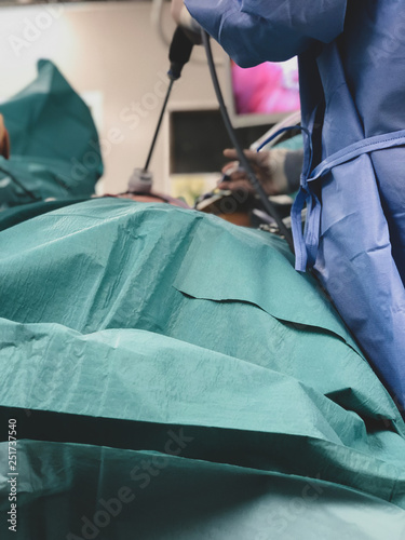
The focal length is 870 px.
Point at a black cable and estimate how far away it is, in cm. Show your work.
Position in the image: (238, 145)
Opposite edges: (201, 30), (292, 251)
Apparent span = sqrt((292 - 201)^2 + (251 - 30)^2) = 239 px
True span ≈ 42.0 cm
Distance = focal length * true span / apparent span = 870 * 42.0 / 239 = 152.9 cm
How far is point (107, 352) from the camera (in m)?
1.14
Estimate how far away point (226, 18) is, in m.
1.32
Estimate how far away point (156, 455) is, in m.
1.15
